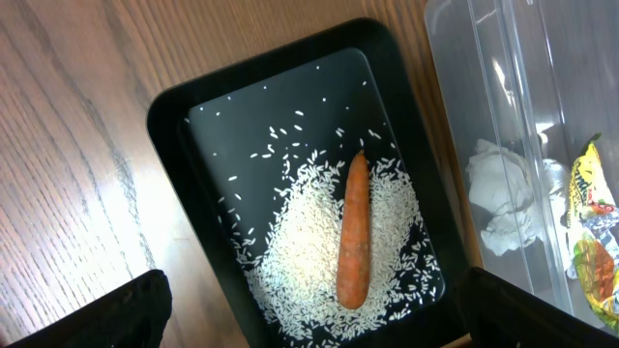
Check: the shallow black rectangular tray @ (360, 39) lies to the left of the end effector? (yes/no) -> no
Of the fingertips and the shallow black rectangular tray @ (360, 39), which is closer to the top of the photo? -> the shallow black rectangular tray @ (360, 39)
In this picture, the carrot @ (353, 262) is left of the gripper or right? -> right
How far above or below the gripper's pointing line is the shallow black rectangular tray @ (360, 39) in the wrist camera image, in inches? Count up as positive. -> 2
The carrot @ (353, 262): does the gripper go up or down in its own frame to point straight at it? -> down
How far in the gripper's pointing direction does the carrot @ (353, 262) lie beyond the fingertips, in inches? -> 5
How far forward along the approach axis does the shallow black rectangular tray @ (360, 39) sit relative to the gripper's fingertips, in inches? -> 8
